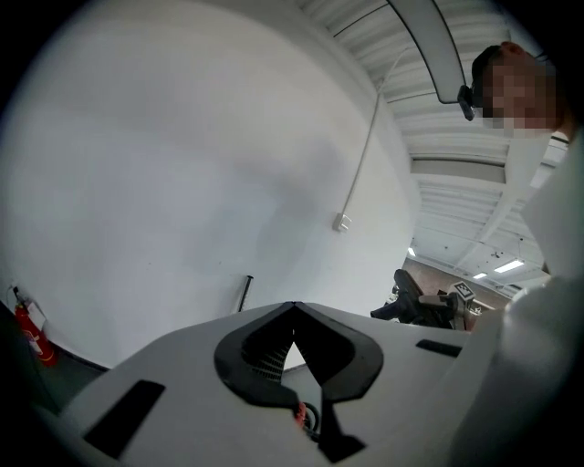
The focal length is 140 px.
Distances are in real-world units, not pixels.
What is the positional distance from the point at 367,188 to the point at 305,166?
1.724 feet

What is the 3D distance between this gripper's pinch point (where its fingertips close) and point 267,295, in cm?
58.4

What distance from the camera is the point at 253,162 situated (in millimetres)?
461

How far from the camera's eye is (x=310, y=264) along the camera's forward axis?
722 millimetres

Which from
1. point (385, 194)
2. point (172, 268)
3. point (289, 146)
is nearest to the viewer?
point (172, 268)

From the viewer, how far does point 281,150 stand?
50.1cm

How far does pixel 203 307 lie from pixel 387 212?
1458 mm

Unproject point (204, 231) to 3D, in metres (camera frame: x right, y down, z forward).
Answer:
(-0.303, -0.009, 0.431)

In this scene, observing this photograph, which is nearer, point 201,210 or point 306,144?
point 201,210

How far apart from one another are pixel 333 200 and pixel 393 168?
879 mm

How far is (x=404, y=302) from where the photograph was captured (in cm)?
29.3

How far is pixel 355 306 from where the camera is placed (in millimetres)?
1200

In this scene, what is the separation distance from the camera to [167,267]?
38.1 cm

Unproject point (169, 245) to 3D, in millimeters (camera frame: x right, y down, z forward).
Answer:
(-417, 41, 375)

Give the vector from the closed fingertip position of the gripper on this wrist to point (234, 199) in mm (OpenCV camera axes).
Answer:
(-215, -176, 349)

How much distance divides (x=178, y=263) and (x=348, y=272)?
0.99m

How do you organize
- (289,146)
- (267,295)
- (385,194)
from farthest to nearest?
(385,194), (267,295), (289,146)

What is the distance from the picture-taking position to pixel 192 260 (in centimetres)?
42.5

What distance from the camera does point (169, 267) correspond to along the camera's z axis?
1.264 feet

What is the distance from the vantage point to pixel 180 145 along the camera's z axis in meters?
0.32

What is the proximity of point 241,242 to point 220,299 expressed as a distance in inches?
10.55

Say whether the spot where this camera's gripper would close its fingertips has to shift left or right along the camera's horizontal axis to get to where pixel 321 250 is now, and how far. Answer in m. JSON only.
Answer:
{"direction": "right", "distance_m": 0.152}

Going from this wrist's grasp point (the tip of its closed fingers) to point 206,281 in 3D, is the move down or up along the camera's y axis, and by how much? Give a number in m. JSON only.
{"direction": "down", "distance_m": 0.131}

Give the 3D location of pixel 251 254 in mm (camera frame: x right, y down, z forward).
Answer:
(-166, 86, 541)

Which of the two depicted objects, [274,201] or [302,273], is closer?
[274,201]

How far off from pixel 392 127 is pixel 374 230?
1.01 meters
